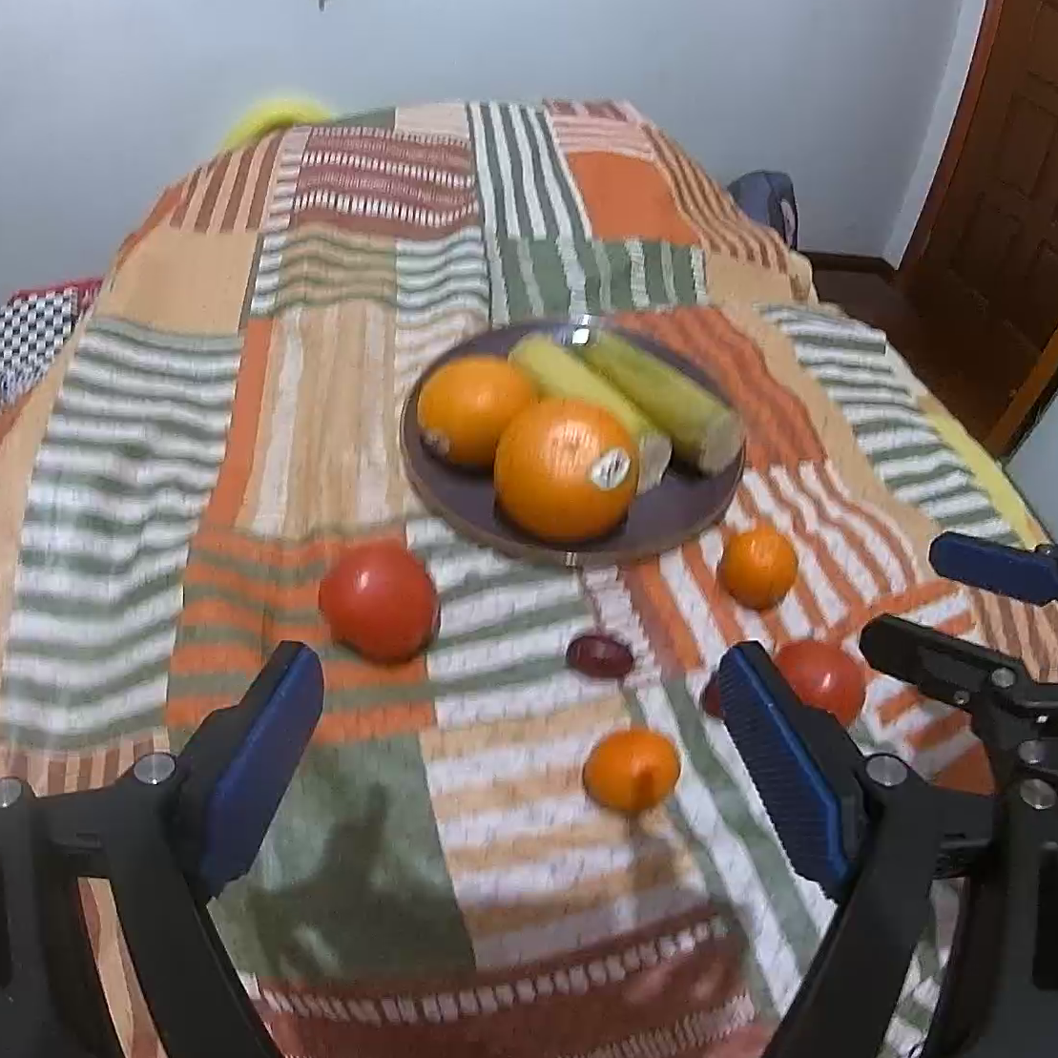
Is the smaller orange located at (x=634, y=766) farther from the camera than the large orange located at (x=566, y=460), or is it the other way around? large orange
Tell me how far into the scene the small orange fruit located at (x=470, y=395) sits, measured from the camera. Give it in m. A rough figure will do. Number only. 0.29
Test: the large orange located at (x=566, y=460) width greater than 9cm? No
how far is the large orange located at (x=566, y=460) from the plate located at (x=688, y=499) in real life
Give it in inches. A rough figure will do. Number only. 3
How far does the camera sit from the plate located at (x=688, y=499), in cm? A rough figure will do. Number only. 30
